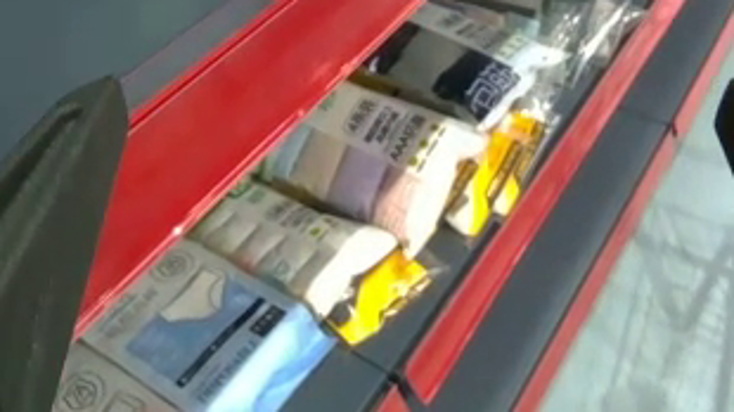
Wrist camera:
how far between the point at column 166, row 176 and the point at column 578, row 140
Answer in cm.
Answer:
66.6 centimetres
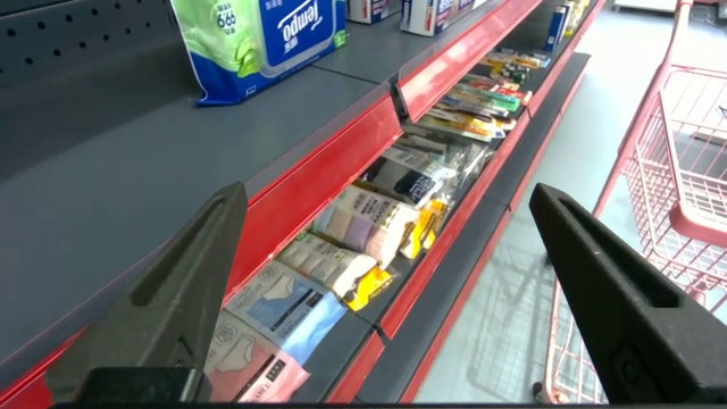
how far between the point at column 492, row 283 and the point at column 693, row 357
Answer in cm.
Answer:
128.1 centimetres
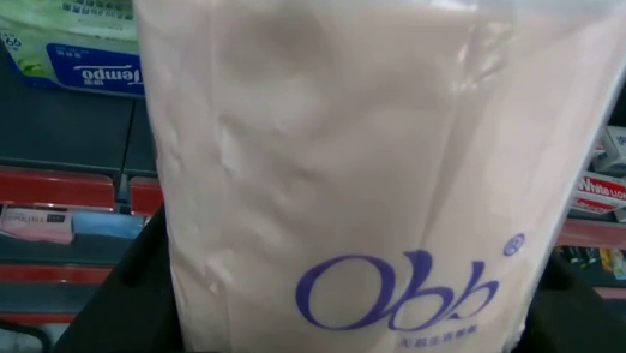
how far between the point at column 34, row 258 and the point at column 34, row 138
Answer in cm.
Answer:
42.9 centimetres
